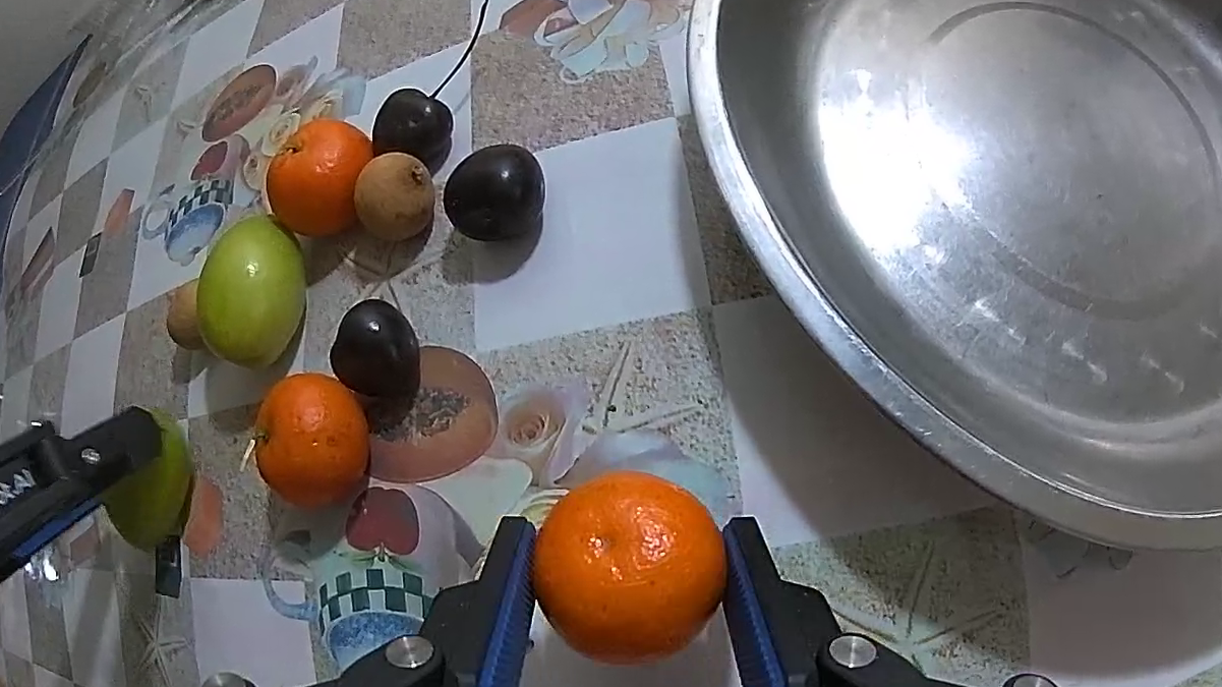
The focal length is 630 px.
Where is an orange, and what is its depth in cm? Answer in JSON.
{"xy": [627, 550], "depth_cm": 10.3}
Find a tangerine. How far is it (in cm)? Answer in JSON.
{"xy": [316, 169], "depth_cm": 17.0}
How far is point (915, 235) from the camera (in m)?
0.148
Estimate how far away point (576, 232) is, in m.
0.174
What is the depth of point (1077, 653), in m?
0.114
